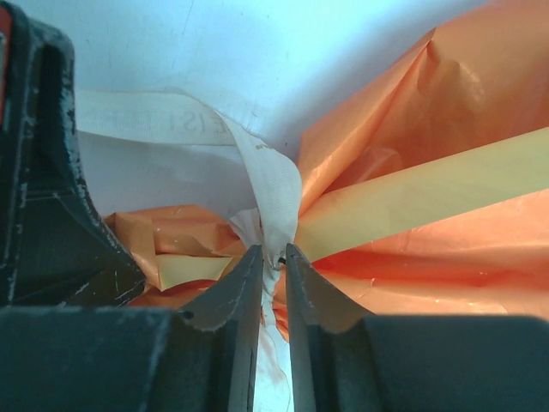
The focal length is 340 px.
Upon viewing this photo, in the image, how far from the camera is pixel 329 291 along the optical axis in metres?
0.091

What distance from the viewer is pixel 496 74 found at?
0.458 ft

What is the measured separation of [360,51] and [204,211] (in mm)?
124

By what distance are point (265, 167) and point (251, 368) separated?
8.0 cm

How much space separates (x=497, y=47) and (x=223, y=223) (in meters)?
0.142

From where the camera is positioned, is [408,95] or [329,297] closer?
[329,297]

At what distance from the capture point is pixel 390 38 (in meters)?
0.187

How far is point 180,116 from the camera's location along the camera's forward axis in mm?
163

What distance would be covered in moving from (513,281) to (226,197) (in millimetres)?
146

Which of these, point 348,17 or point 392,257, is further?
point 348,17

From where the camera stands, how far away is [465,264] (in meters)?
0.152

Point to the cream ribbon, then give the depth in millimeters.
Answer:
(273, 185), 145 millimeters

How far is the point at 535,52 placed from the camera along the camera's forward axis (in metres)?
0.135

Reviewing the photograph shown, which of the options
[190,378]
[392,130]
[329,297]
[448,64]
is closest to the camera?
[190,378]

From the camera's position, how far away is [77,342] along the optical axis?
3.2cm

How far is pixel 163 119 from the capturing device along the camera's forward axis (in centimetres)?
16.2

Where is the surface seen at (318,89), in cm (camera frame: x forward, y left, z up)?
(18.5, -2.4, 6.7)

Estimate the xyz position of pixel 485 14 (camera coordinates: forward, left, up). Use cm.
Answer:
(14.0, -8.9, 8.3)
